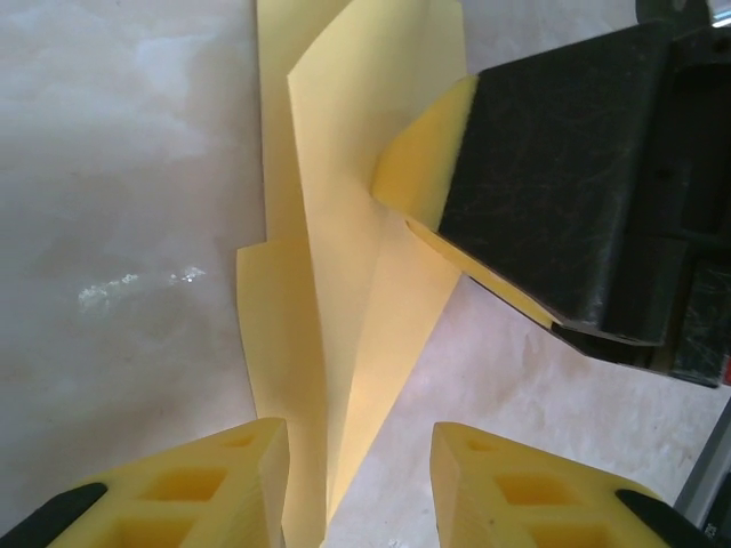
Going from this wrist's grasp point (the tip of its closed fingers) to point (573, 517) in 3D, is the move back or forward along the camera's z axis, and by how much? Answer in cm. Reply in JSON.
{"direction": "back", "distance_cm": 3.6}

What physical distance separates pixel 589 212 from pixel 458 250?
2.6 cm

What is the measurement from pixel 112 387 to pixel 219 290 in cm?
3.3

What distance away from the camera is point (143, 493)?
0.063 m

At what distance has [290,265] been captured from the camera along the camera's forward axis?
0.120 metres

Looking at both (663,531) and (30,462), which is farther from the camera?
(30,462)

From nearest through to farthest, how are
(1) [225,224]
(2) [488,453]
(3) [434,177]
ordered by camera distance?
(2) [488,453] < (3) [434,177] < (1) [225,224]

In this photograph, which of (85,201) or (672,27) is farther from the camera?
(85,201)

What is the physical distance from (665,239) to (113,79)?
11.7 centimetres

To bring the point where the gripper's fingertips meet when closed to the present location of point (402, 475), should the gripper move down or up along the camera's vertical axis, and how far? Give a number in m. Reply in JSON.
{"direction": "down", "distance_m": 0.033}

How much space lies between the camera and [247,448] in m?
0.075

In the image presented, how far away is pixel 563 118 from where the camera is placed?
0.264ft

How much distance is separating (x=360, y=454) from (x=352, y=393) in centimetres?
2.0

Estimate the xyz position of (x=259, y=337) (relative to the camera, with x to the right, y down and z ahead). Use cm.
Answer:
(-2.6, 1.6, 12.0)

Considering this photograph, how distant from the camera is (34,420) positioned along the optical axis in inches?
3.57

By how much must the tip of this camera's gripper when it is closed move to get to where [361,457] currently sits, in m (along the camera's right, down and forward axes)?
(0.000, 0.022, 0.046)

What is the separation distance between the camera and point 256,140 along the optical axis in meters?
0.122

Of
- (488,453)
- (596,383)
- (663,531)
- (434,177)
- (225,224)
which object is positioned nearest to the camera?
(663,531)

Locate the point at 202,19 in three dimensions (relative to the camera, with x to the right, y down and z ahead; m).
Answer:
(-0.040, -0.066, 0.114)

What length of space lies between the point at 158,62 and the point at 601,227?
0.341 feet

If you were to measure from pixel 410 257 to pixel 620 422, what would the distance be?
197 millimetres

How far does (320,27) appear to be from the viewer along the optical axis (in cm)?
13.5

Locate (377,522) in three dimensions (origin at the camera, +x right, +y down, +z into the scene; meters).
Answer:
(0.006, 0.079, 0.144)

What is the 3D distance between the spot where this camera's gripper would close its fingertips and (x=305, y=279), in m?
0.044

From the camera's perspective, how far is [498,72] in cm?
8.8

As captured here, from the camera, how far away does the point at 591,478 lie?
6.6 centimetres

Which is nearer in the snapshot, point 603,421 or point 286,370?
point 286,370
